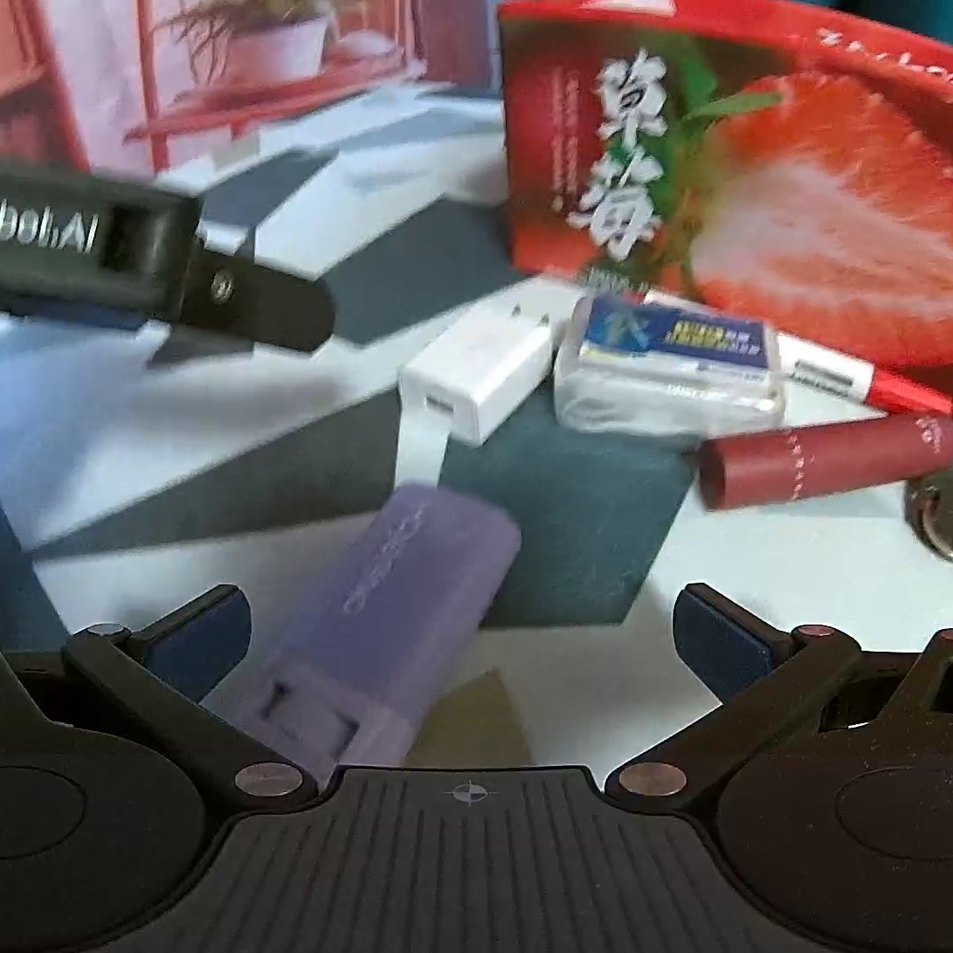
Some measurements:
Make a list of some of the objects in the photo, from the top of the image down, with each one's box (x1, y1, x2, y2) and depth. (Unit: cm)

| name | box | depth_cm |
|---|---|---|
| red white marker | [644, 290, 953, 416] | 21.8 |
| clear plastic case | [554, 297, 786, 440] | 20.9 |
| small white box | [398, 307, 556, 446] | 21.6 |
| purple power bank | [239, 485, 521, 784] | 15.1 |

